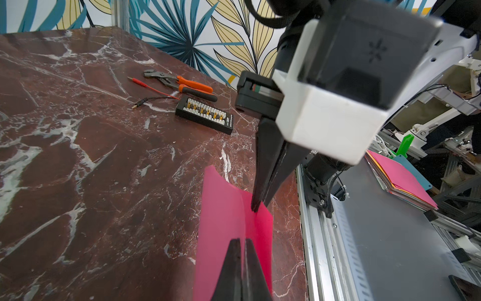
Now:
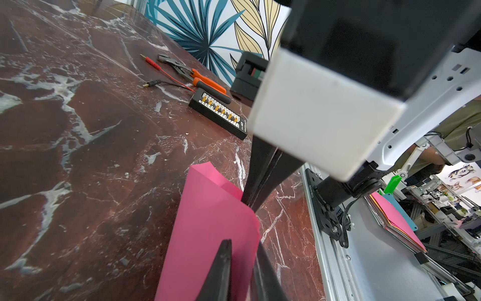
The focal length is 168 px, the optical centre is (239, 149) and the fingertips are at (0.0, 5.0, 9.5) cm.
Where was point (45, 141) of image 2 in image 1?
[63, 176]
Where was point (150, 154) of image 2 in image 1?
[142, 168]
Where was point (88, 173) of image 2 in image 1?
[96, 193]
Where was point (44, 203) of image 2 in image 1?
[69, 219]
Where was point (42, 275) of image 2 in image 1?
[75, 264]
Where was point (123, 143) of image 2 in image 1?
[119, 164]
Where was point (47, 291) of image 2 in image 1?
[80, 273]
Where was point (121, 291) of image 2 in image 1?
[127, 270]
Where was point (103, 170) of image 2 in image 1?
[106, 189]
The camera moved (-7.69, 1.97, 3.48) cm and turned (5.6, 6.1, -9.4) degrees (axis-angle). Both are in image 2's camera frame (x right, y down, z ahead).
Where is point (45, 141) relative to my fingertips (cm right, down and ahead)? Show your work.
Same point in image 1: (63, 176)
Lens distortion: small
Without the rotation = (63, 176) rotated by (-5.6, -6.1, 9.4) degrees = (14, 163)
Shift in x = 14 − 45 = -31 px
Pixels from centre = 14 − 239 = -225 px
Depth = (focal length × move right − pixels from centre × move ahead) ÷ shift = (168 × (-7.69) − (-225) × 3.48) ÷ (-31) = (-1291.92 − (-783)) ÷ (-31) = -508.92 ÷ (-31) = 16.4 cm
Right of the camera = (x − centre x) × depth ÷ focal length = (45 − 239) × 16.4 ÷ 168 = -18.9 cm
Down from the camera = (y − centre y) × depth ÷ focal length = (141 − 149) × 16.4 ÷ 168 = -0.8 cm
Offset = (right, down, depth) − fingertips = (-18.9, -0.8, 16.4) − (0.0, 5.0, 9.5) = (-18.9, -5.8, 6.9) cm
Between the fingers? no
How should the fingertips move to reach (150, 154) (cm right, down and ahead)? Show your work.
Same point in image 1: (142, 168)
Lens distortion: small
Without the rotation = (142, 168) rotated by (-5.6, -6.1, 9.4) degrees = (112, 168)
Shift in x = 112 − 150 = -38 px
Pixels from centre = 112 − 239 = -127 px
Depth = (focal length × move right − pixels from centre × move ahead) ÷ shift = (168 × (-7.69) − (-127) × 3.48) ÷ (-38) = (-1291.92 − (-441.96)) ÷ (-38) = -849.96 ÷ (-38) = 22.4 cm
Right of the camera = (x − centre x) × depth ÷ focal length = (150 − 239) × 22.4 ÷ 168 = -11.9 cm
Down from the camera = (y − centre y) × depth ÷ focal length = (154 − 149) × 22.4 ÷ 168 = 0.7 cm
Offset = (right, down, depth) − fingertips = (-11.9, 0.7, 22.4) − (0.0, 5.0, 9.5) = (-11.9, -4.3, 12.9) cm
Between the fingers? no
